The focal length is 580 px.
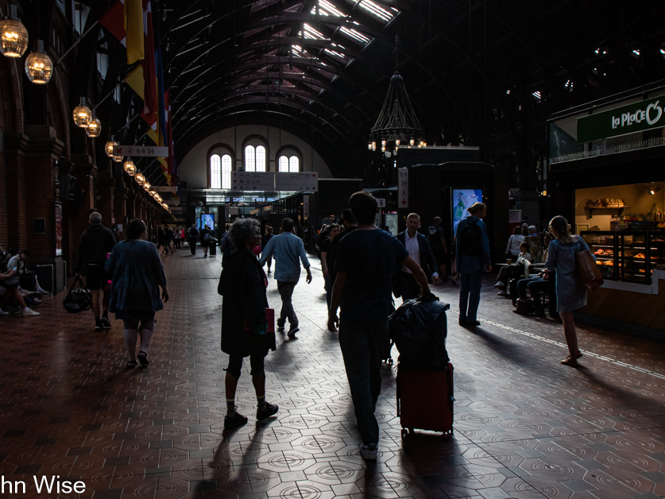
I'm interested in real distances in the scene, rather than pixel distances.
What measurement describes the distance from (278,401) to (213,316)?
4.93 meters

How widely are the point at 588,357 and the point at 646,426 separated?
6.99ft

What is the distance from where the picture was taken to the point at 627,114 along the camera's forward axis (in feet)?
26.1

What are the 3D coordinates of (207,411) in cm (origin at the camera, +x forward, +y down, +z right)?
(430, 120, -92)

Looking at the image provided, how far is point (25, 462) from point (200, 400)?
144 centimetres

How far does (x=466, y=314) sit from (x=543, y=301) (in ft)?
6.02

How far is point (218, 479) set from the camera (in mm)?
3131

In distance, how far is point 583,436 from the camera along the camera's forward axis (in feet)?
12.2

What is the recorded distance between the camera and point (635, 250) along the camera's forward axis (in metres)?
7.48

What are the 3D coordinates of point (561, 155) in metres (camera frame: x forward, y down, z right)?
(9.52, -1.53, 3.72)

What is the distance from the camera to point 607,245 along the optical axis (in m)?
8.02

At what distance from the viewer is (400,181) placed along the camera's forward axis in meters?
17.0

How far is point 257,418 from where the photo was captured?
13.4 feet

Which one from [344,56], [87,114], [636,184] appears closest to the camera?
[636,184]

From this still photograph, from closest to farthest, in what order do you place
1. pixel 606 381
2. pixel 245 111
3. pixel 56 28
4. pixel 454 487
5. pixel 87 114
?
pixel 454 487 → pixel 606 381 → pixel 87 114 → pixel 56 28 → pixel 245 111

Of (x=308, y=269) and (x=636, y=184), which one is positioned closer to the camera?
(x=308, y=269)

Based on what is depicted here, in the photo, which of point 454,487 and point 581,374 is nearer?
point 454,487

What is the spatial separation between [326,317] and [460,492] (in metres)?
6.00

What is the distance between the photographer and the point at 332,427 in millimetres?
3963

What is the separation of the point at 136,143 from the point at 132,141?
3.22 metres

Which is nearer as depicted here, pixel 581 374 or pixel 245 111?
pixel 581 374

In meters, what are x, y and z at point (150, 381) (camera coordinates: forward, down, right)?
(5.20, 1.17, -1.62)

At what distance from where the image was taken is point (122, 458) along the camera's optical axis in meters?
3.42
